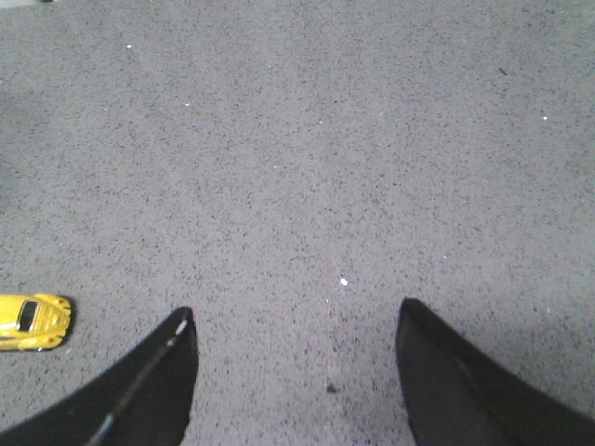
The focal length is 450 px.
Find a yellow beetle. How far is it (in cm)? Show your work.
Location: (33, 321)
Edges: (35, 295), (35, 348)
Span in the image = 348 - 295 = 53 px
Physical span ~ 4.3 cm
Depth = focal length * physical span / span in the image = 450 * 4.3 / 53 = 36.5 cm
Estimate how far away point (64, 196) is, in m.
0.459
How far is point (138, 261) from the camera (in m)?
0.409
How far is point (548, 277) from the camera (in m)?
0.340
